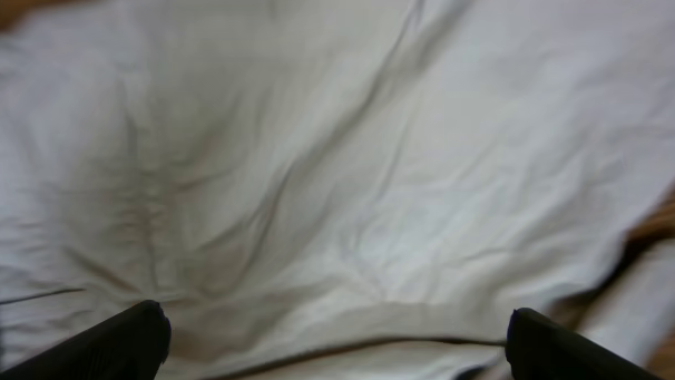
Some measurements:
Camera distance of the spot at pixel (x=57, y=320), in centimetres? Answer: 22.9 centimetres from the camera.
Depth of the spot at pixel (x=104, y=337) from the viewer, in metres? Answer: Estimated at 0.071 metres.
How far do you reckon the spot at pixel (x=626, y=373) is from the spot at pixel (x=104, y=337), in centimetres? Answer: Best guess: 9.6 centimetres.
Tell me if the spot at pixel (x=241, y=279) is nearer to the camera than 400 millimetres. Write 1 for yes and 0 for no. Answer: 1
